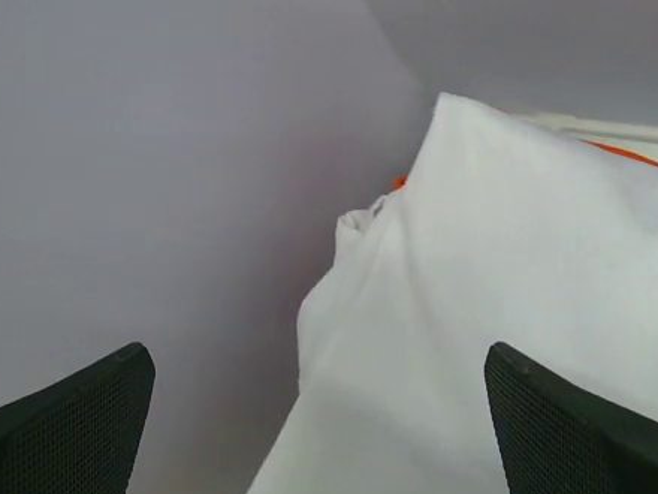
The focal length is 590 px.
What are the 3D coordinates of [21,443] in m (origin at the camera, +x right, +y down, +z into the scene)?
(-0.047, 0.030, 0.089)

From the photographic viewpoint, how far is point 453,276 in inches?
8.43

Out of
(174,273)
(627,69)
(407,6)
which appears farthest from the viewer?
(407,6)

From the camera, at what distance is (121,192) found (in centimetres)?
22.0

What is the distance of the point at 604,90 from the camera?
0.983 feet

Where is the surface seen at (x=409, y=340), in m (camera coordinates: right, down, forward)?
(0.029, 0.034, 0.213)

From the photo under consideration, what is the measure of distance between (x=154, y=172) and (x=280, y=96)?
0.251 ft

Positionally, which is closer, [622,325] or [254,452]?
[622,325]

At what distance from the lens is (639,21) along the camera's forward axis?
0.805 feet

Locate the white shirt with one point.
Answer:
(561, 367)

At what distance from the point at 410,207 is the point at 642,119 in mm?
167

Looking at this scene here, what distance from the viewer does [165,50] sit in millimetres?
220

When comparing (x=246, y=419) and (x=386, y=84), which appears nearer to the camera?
(x=246, y=419)

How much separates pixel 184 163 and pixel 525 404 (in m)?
0.17

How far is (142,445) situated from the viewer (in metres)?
0.26

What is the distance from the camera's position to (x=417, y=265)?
0.22m

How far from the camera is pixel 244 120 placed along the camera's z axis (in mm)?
261

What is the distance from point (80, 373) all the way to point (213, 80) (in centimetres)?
15.3
